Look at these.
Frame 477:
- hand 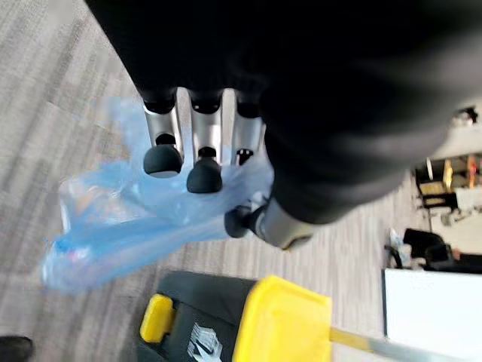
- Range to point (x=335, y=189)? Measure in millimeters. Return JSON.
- {"value_mm": 68}
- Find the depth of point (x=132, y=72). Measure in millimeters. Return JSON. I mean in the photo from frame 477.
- {"value_mm": 93}
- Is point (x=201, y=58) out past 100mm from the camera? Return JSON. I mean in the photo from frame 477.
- {"value": false}
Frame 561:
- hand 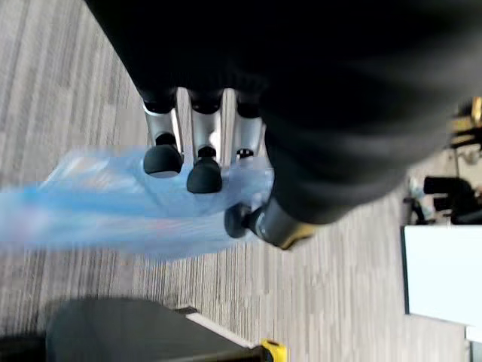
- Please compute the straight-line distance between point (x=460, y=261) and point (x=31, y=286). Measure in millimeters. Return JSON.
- {"value_mm": 2005}
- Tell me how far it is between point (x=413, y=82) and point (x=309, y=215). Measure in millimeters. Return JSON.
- {"value_mm": 48}
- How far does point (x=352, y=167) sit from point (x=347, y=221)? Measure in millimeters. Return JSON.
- {"value_mm": 1210}
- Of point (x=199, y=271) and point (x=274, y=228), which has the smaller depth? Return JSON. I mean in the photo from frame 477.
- {"value": "point (x=274, y=228)"}
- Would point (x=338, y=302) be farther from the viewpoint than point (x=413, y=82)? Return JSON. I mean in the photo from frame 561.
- {"value": true}
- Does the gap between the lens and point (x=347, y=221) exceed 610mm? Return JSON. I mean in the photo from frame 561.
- {"value": true}
